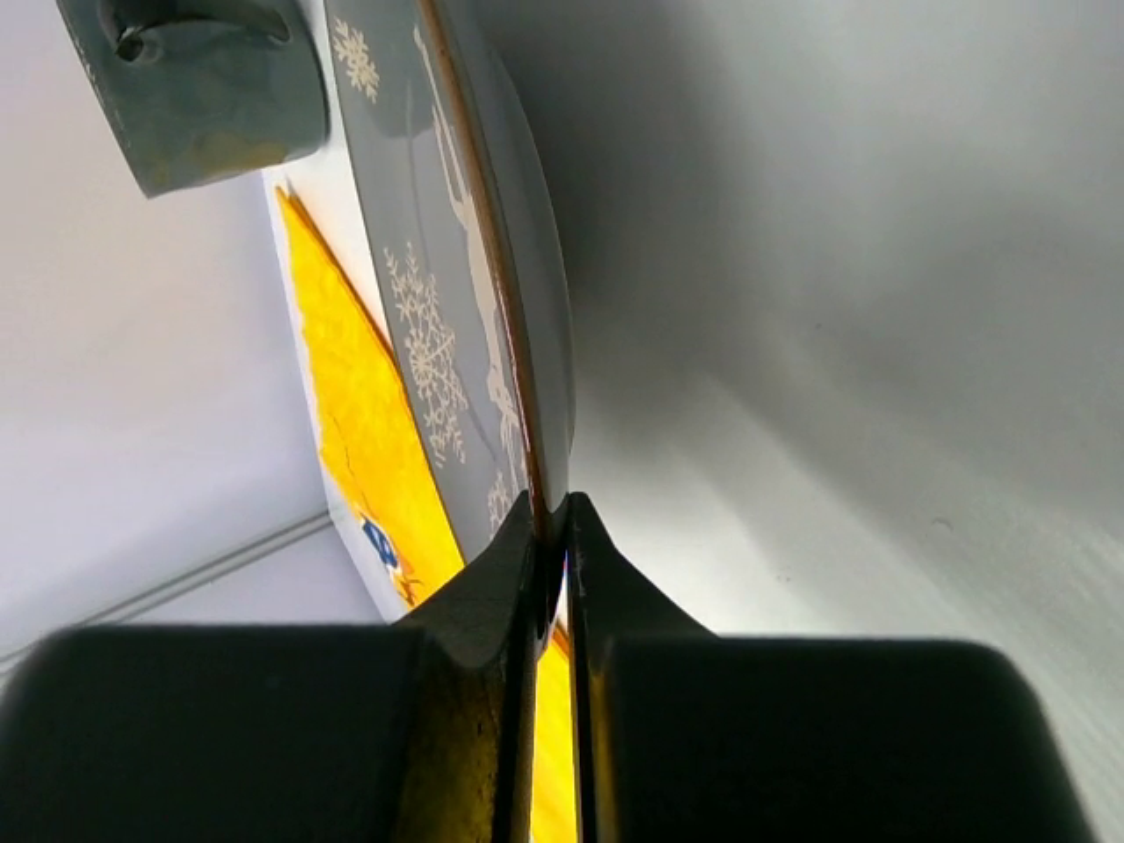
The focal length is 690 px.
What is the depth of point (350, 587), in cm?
108.4
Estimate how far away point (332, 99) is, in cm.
31.3
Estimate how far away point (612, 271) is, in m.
0.188
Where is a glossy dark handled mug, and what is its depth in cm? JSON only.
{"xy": [208, 86], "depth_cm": 28.4}
